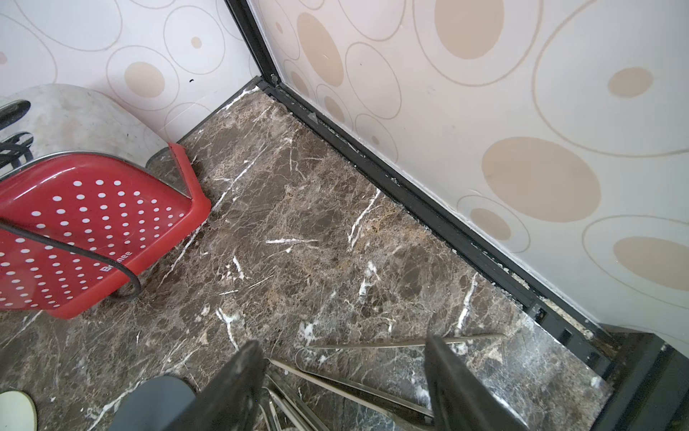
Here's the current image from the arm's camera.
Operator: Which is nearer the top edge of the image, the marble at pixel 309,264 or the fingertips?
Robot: The marble at pixel 309,264
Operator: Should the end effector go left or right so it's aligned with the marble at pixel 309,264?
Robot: Left
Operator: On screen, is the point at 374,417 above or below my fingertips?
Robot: Below
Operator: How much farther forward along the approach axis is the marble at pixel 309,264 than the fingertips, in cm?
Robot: Roughly 22.1 cm
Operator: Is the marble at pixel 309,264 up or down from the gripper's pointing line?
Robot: Down
